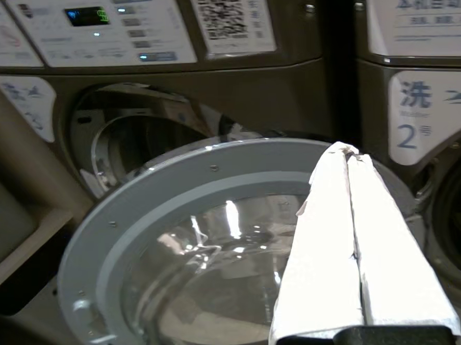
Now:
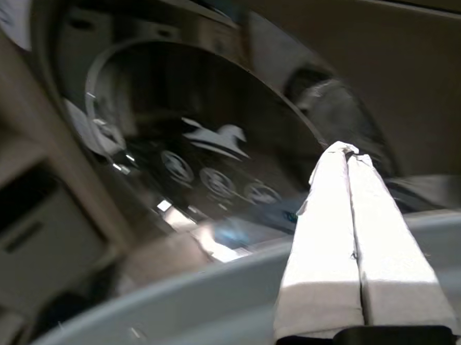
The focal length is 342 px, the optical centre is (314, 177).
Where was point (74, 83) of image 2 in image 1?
[84, 157]
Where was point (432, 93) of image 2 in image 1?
[269, 109]
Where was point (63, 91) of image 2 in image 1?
[78, 165]
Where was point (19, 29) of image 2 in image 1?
[47, 131]
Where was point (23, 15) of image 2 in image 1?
[49, 122]
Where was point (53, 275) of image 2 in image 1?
hidden
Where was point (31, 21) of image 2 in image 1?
[54, 124]
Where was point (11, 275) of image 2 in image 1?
[59, 317]
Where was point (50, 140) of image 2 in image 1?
[75, 205]
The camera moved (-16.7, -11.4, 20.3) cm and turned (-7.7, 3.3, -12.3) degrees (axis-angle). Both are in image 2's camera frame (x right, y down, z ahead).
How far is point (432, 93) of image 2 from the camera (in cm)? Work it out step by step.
In image 1: (269, 109)
Lens distortion: small
Without the rotation = (269, 109) rotated by (7.7, -3.3, 12.3) degrees = (268, 48)
Shift in x = 268 - 432 = -164 px
Pixels from centre = 268 - 314 = -46 px
Depth = (focal length · move right - pixels from centre · move ahead) / shift = (342 · (-16.7) - (-46) · 20.3) / (-164) = (-5711.4 - (-933.8)) / (-164) = -4777.6 / (-164) = 29.1 cm
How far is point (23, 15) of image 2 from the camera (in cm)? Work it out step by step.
In image 1: (49, 122)
Lens distortion: small
Without the rotation = (49, 122) rotated by (7.7, -3.3, 12.3) degrees = (28, 6)
Shift in y = 6 - 15 = -9 px, too small to triangulate
Depth ≈ 40.8 cm
